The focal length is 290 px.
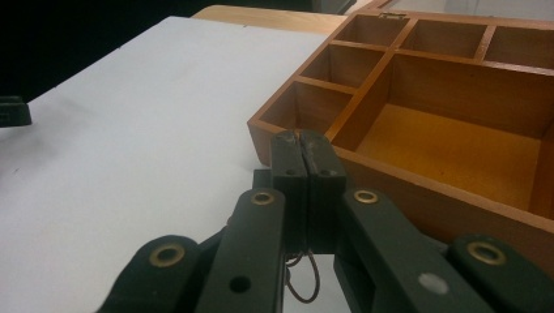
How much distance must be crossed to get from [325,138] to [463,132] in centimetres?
18.6

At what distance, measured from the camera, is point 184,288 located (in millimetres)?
51

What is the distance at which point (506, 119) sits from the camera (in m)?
0.22

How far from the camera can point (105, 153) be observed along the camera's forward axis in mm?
312

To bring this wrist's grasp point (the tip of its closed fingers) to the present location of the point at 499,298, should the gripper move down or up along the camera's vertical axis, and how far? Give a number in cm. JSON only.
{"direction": "down", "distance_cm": 1.8}

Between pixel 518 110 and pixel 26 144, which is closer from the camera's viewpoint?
pixel 518 110

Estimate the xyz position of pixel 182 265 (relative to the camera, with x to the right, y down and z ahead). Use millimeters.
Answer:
(-18, 21, 55)

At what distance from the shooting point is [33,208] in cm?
27.4

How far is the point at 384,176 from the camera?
6.63 inches

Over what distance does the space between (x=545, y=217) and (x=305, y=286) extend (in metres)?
0.14

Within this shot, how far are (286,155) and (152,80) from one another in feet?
1.22

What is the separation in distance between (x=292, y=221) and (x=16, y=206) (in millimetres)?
328

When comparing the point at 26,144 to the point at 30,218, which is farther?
the point at 26,144

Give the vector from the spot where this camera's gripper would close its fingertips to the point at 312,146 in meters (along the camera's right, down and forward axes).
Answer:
(0.004, -0.010, -0.012)

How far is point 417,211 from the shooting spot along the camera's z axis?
175mm

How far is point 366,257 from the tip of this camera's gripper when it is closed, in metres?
0.06

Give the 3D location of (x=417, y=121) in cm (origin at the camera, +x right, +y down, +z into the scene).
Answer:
(12.5, -3.1, 25.2)

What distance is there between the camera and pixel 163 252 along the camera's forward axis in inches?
2.33

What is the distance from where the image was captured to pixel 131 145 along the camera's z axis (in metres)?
0.31

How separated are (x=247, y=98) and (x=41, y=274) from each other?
24.6 centimetres

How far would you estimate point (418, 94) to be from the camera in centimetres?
25.3

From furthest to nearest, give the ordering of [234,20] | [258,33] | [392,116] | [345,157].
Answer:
1. [234,20]
2. [258,33]
3. [392,116]
4. [345,157]

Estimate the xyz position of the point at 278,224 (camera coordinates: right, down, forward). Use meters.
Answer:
(0.001, 0.016, 0.065)

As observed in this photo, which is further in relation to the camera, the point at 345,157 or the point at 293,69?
the point at 293,69

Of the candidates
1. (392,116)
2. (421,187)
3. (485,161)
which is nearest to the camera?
(421,187)

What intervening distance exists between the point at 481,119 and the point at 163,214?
0.910ft

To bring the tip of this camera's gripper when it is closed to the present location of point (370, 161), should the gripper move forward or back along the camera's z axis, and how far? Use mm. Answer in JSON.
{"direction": "forward", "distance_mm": 61}
